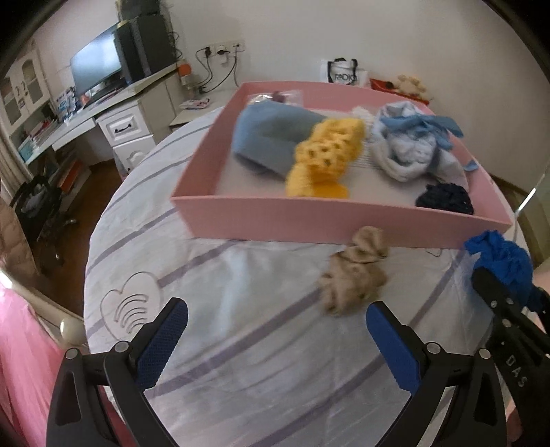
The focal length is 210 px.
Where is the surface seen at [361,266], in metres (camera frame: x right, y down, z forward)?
(0.059, 0.017, 0.155)

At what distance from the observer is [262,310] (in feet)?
0.546

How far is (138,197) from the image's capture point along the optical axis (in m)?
0.243

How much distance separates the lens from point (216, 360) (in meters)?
0.146

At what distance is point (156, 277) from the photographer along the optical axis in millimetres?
183

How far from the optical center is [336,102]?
1.038 ft

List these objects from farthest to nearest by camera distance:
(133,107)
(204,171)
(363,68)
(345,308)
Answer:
(363,68), (133,107), (204,171), (345,308)

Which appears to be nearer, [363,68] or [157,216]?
[157,216]

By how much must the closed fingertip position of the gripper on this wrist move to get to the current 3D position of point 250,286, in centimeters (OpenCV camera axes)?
(-2.6, 0.0, 4.7)

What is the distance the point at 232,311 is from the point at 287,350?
0.176ft

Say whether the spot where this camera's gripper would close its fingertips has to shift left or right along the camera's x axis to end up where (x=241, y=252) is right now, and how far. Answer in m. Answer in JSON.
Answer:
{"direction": "left", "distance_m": 0.036}

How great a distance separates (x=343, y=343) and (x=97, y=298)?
9.84 inches

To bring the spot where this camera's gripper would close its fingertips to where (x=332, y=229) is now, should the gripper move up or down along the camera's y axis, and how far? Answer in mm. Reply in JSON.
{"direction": "up", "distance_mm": 48}

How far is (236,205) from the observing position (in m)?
0.159

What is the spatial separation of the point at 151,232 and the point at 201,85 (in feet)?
4.959

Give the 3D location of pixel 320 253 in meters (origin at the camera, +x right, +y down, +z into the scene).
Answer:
(0.035, 0.008, 0.192)

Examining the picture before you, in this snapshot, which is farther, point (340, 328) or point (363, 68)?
point (363, 68)

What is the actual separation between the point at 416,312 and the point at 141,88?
1.334 metres

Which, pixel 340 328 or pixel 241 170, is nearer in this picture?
pixel 340 328

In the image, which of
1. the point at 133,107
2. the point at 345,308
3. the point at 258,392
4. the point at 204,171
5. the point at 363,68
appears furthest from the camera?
the point at 363,68

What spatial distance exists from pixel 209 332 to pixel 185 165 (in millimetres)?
229

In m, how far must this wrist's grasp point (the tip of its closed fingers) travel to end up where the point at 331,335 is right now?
0.057

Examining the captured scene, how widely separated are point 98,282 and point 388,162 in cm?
35.6

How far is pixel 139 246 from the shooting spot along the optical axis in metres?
0.202

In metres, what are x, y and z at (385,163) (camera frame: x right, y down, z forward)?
(0.117, -0.092, 0.216)

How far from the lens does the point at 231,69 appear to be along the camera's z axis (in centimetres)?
107.0

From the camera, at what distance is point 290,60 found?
3.320 feet
